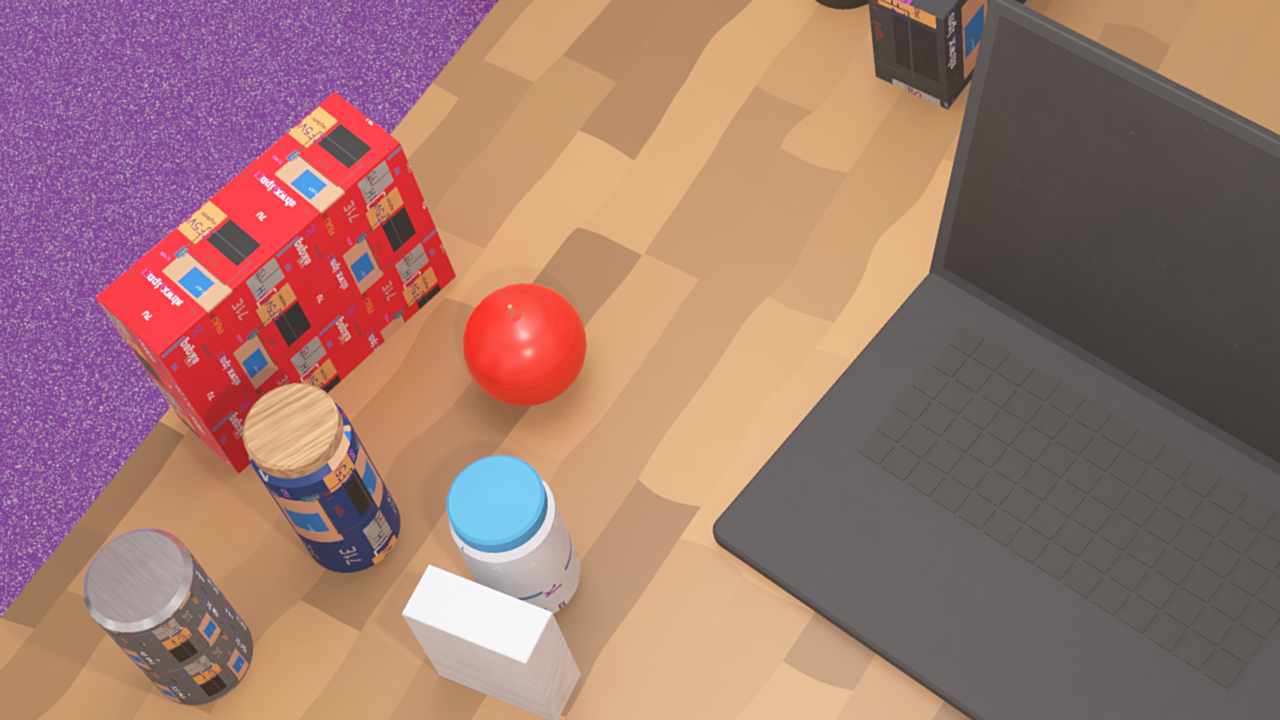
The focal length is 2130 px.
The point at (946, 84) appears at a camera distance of 4.7 ft.
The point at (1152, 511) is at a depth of 4.2 ft.
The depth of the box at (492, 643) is 3.9 ft.
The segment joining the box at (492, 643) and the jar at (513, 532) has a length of 0.2 ft.
